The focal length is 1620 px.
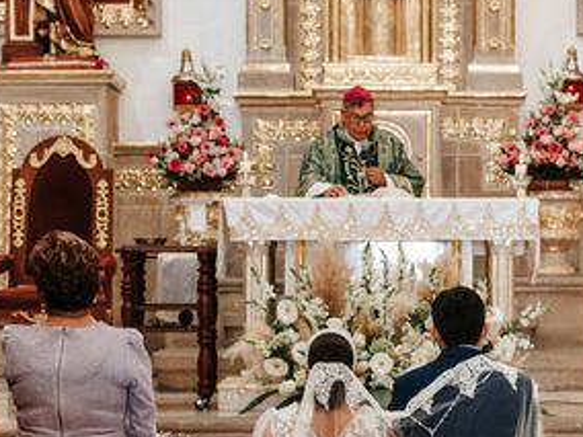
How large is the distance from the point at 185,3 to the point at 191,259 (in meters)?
2.06

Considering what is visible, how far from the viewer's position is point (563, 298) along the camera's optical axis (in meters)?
11.0

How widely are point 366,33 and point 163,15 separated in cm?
157

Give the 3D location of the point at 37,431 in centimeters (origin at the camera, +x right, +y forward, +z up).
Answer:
(-75, 480, -63)

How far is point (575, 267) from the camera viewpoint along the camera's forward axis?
11696mm

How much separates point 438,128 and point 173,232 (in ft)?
6.93

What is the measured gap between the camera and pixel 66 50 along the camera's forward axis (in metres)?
12.0

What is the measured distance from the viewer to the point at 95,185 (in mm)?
11421

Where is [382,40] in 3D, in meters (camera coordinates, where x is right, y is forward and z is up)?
(0.70, 12.35, 1.36)

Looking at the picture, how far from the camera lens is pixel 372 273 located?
7.35 metres

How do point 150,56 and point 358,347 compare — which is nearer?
point 358,347

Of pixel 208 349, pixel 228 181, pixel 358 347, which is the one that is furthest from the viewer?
pixel 228 181

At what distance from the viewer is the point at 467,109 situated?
40.0 ft

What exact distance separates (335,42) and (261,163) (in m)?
1.07

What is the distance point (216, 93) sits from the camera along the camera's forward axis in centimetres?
1142

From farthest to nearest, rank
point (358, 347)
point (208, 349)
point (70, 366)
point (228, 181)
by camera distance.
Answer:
1. point (228, 181)
2. point (208, 349)
3. point (358, 347)
4. point (70, 366)

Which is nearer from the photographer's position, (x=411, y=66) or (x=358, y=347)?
(x=358, y=347)

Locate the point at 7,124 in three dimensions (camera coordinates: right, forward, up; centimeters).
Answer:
(-205, 1185, 68)

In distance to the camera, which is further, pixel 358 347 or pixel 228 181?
pixel 228 181

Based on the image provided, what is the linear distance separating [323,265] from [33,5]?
5.38 metres

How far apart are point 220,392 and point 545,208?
3.25 meters

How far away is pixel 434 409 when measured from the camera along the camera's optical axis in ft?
17.3

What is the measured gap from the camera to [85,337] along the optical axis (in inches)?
186
